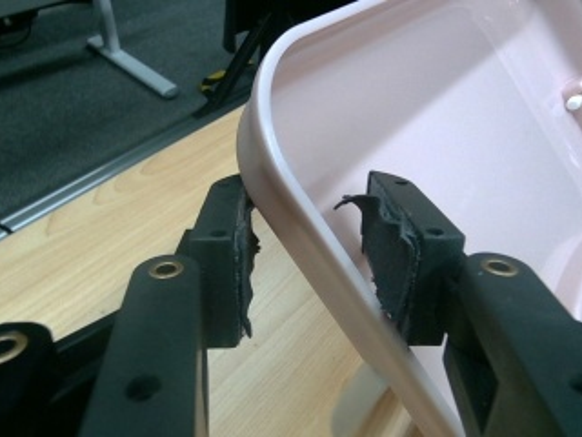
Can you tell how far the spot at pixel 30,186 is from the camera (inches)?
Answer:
44.1 in, roughly.
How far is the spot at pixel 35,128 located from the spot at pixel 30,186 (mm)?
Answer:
I get 261 mm.
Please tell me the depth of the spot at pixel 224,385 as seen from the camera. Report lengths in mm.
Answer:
It's 235 mm away.
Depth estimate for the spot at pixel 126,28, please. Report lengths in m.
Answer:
Approximately 1.736 m.
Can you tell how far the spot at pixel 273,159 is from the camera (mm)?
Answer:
It's roughly 94 mm from the lens.
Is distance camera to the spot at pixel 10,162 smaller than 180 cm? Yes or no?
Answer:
yes
